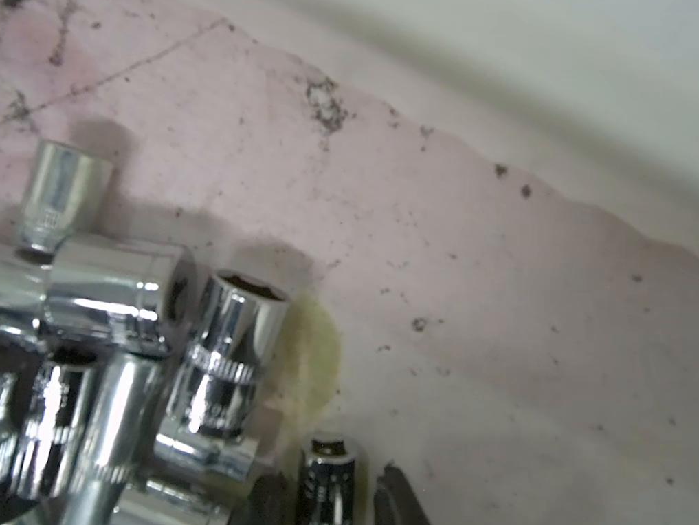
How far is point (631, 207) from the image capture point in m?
0.10

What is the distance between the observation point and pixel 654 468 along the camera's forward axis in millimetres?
104

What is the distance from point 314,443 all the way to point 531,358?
4.9 cm

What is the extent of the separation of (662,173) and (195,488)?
0.11 meters

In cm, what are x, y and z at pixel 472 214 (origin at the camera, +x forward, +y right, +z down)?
(9.9, 2.6, -1.0)

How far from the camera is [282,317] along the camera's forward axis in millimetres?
90

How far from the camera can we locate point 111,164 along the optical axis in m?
0.09

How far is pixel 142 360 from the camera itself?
0.09 metres

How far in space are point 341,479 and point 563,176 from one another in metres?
0.07

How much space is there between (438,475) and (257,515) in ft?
0.13

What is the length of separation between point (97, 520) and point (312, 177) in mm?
78

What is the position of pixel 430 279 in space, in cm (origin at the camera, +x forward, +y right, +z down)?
(10.0, 1.7, 0.3)

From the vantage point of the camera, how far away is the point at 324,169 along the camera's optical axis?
0.320 ft

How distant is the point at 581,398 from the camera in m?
0.10

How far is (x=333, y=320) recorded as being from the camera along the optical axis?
0.10m

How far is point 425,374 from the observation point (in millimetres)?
101

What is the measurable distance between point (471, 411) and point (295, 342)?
4.0cm

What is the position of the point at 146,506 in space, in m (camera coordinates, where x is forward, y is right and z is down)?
(0.091, -0.040, 0.045)
